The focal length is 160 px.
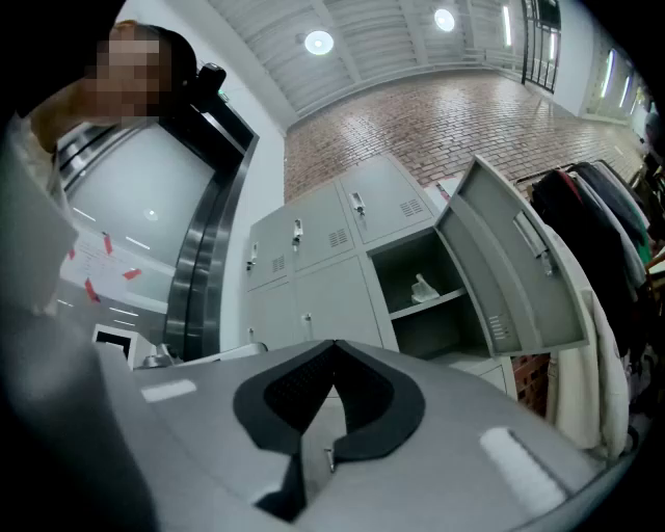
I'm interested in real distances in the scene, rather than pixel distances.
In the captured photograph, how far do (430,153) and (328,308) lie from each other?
1401 mm

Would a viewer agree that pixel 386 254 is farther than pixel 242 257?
No

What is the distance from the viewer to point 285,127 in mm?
2714

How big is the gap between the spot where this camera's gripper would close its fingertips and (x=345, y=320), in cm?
36.0

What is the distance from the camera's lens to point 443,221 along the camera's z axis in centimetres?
40.0

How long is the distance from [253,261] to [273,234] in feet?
0.57

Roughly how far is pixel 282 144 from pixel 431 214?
2.87 m

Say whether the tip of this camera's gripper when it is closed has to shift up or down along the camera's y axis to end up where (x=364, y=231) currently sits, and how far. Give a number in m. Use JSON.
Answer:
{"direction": "up", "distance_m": 0.166}

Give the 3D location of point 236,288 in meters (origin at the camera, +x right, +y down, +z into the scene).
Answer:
(-0.481, 0.122, 0.696)

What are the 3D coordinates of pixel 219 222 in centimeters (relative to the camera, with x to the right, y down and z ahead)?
(-59.9, -21.3, 70.4)

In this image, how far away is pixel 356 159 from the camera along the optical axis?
4.341 ft

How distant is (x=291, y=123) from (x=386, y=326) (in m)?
4.12

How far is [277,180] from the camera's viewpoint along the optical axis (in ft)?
5.25

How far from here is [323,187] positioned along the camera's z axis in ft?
2.37

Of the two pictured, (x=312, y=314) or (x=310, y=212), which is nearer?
(x=312, y=314)

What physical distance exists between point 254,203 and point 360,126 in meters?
1.62

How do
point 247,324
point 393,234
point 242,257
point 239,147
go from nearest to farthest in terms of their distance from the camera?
1. point 393,234
2. point 247,324
3. point 242,257
4. point 239,147

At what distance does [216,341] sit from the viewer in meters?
0.48

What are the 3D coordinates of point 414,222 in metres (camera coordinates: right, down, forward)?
(0.259, -0.132, 0.469)

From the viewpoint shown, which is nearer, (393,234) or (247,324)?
(393,234)

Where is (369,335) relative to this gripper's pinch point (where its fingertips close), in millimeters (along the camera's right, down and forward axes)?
(103, 143, 295)

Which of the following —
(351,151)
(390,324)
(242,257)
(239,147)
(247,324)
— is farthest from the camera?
(351,151)

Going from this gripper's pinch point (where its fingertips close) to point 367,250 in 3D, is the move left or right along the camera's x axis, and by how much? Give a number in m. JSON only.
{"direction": "right", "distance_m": 0.115}

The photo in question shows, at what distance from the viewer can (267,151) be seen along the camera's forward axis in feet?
5.38

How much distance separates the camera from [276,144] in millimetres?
2023

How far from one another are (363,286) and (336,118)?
2741mm

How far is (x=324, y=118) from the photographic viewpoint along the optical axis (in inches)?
83.17
